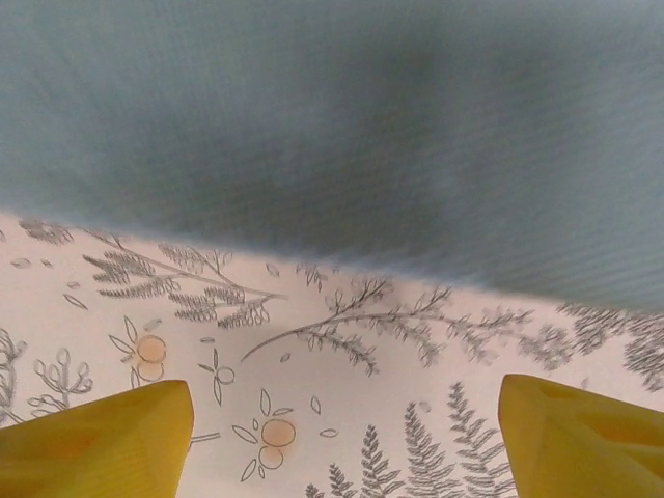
The distance between the lens and the surface at x=183, y=80 is 14.7 cm.
From the viewpoint of this photo, the surface at x=57, y=202 is 14.7 cm away.
The surface at x=496, y=339 sits 15.8 cm from the camera.
Measured from the camera, the surface at x=454, y=145 is 15.2 cm away.
The camera is separated from the surface at x=548, y=131 by 15.3 cm.
From the viewpoint of this photo, the surface at x=499, y=195 is 15.3 cm away.
